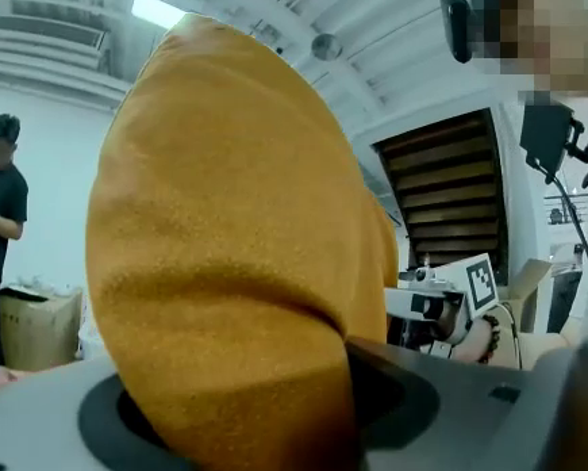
Check which of the surface at (179, 145) and the surface at (403, 211) is farther from the camera. Tell me briefly.
The more distant is the surface at (403, 211).
Camera distance of the surface at (85, 196)? Tell me briefly.
About 4.4 feet.
distance camera the surface at (250, 221)
Tell me briefly.
About 0.2 feet.
Please compute the straight-line distance between the surface at (179, 145) and the surface at (403, 211). Tell me briefly.
About 10.0 feet, straight-line.
What's the depth of the surface at (95, 118) in this frame? Tell me briefly.
4.5 feet or so.
Estimate how far from the lens the surface at (389, 153) is. Tell me briefly.
Looks like 7.6 feet.
